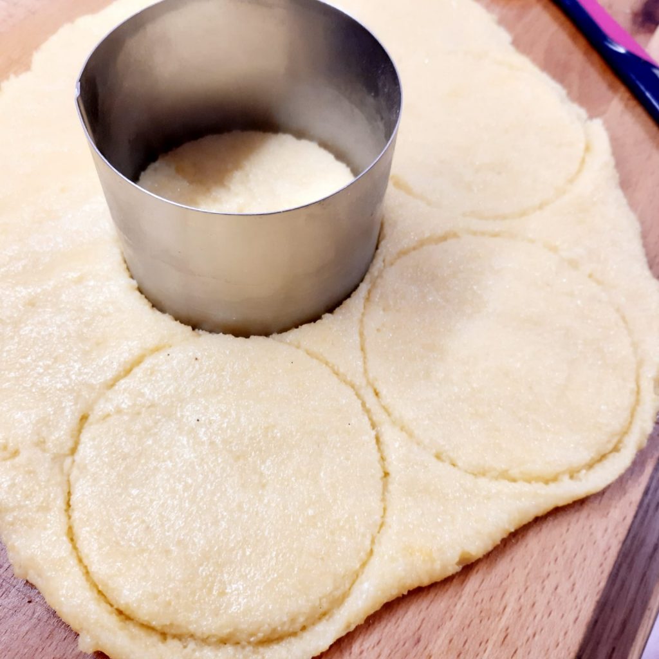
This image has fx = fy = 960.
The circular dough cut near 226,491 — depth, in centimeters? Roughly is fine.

about 24 cm

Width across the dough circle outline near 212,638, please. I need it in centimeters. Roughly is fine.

about 8 cm

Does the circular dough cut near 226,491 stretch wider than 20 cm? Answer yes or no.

no

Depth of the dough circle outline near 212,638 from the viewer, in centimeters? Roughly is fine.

about 23 cm

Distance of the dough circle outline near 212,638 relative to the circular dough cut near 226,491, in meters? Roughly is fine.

about 0.04 m

